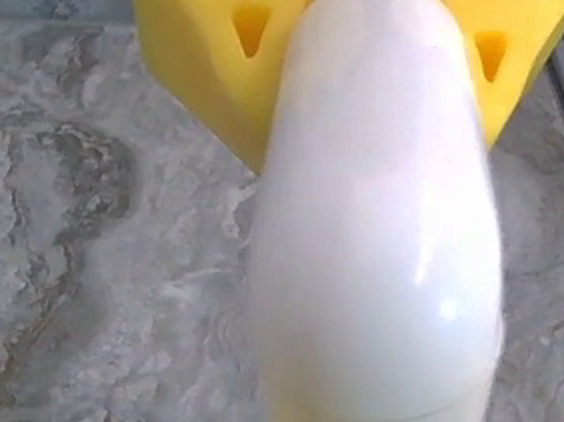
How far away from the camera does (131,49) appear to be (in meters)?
0.62

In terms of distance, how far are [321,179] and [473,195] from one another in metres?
0.01

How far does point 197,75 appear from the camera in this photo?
0.10 m

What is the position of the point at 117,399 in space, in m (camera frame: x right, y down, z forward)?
(-0.076, 0.089, 0.382)

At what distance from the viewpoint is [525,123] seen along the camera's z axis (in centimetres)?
53.8

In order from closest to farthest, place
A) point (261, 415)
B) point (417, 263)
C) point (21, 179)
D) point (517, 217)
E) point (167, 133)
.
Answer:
point (417, 263)
point (261, 415)
point (517, 217)
point (21, 179)
point (167, 133)

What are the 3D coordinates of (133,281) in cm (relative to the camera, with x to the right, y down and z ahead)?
(-7.9, 3.8, 43.8)

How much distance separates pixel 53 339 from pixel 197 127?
18.7 centimetres

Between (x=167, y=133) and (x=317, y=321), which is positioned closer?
(x=317, y=321)

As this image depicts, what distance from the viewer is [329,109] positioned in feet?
0.26

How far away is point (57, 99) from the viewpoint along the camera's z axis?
0.57 m

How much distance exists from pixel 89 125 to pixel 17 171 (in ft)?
0.19

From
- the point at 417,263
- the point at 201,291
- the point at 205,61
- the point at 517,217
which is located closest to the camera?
the point at 417,263

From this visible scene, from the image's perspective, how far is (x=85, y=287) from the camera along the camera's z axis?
1.429 feet

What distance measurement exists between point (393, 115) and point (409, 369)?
24mm

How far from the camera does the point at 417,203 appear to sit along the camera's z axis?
0.07 metres

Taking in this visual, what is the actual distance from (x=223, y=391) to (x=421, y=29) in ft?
1.05

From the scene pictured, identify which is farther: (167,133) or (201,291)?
(167,133)

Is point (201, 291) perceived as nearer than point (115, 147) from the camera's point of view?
Yes

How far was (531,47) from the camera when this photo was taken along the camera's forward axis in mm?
98

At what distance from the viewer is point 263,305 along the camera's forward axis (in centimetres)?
7.8

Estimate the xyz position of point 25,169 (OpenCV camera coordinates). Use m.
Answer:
(-0.158, -0.026, 0.511)
